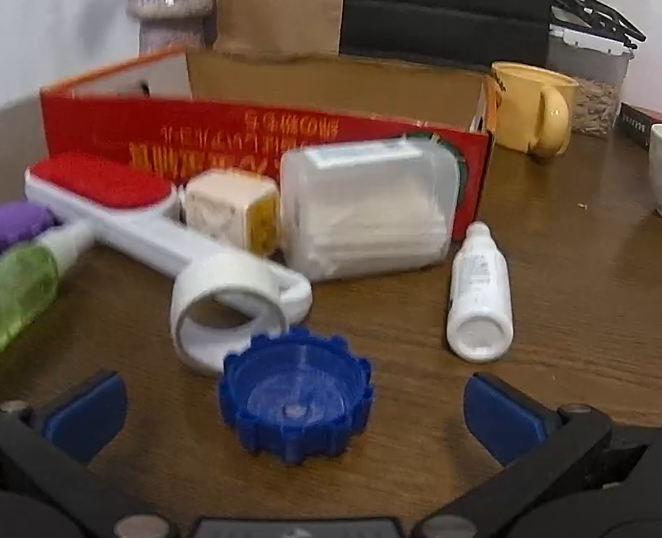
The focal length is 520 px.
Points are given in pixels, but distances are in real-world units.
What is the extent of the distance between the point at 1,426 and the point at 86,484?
26 mm

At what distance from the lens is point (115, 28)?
2.683ft

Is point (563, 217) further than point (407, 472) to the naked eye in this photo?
Yes

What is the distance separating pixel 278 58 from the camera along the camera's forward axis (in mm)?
506

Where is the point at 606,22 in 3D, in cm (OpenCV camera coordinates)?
(33.3, -28.7, 51.1)

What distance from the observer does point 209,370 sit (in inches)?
7.99

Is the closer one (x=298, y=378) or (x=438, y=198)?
(x=298, y=378)

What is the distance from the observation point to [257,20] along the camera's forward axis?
2.217ft

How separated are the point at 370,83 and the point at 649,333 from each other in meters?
0.358

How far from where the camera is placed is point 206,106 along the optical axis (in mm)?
309

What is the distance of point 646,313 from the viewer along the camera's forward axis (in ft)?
0.856

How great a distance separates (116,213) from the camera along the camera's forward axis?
27.3cm

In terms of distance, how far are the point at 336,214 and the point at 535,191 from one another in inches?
8.85

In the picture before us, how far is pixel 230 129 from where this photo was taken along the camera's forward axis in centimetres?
31.4

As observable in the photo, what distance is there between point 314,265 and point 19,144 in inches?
15.09

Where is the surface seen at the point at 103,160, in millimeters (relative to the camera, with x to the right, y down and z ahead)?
(-154, -73, 327)

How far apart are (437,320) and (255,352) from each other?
99 millimetres

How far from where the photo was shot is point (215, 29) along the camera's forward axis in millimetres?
750

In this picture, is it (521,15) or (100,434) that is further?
(521,15)

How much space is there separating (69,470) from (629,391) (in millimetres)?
226

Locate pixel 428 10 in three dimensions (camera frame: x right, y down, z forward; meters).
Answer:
(0.121, -0.307, 0.567)

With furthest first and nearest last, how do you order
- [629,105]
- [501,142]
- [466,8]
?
[629,105]
[466,8]
[501,142]

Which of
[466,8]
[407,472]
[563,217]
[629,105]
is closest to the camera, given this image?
[407,472]
